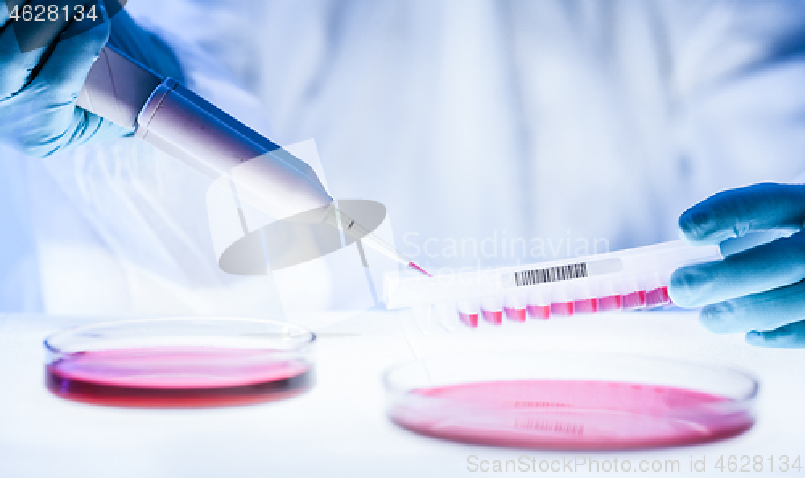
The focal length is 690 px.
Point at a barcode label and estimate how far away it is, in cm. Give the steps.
Pixel: (551, 274)
Endpoints: (514, 279), (586, 269)
Size in the image = √((586 − 514)² + (279 − 269)²) = 73 px
Physical size ≈ 2.4 cm
Distance = focal length × physical size / size in the image = 690 × 2.4 / 73 = 22.7 cm
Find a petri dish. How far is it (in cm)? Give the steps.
Pixel: (570, 401)
Endpoints: (387, 395), (751, 404)
Size in the image = √((751 − 387)² + (404 − 395)²) = 364 px
Physical size ≈ 10.1 cm
Distance = focal length × physical size / size in the image = 690 × 10.1 / 364 = 19.1 cm
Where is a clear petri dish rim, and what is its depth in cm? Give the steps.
Pixel: (182, 330)
Endpoints: (47, 337), (311, 333)
Size in the image = √((311 − 47)² + (337 − 333)²) = 264 px
Physical size ≈ 9.0 cm
Distance = focal length × physical size / size in the image = 690 × 9.0 / 264 = 23.5 cm
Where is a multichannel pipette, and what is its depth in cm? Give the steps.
Pixel: (213, 144)
Endpoints: (90, 73), (425, 272)
Size in the image = √((425 − 90)² + (272 − 73)²) = 390 px
Physical size ≈ 13.2 cm
Distance = focal length × physical size / size in the image = 690 × 13.2 / 390 = 23.4 cm
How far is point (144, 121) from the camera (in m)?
0.24
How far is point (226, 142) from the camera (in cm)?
23.2
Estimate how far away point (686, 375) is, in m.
0.21
